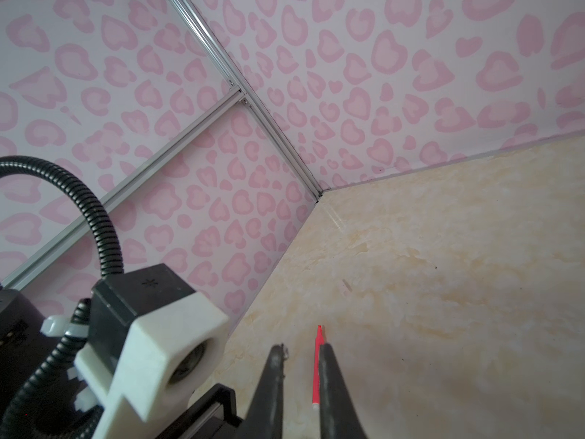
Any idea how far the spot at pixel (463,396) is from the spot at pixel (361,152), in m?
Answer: approximately 0.551 meters
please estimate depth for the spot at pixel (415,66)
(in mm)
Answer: approximately 470 millimeters
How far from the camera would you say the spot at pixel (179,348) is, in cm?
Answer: approximately 8.3 centimeters
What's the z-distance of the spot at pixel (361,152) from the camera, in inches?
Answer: approximately 26.8 inches
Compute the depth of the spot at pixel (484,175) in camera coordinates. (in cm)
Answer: approximately 44.0 centimeters
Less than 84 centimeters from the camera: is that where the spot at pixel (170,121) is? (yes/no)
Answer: yes
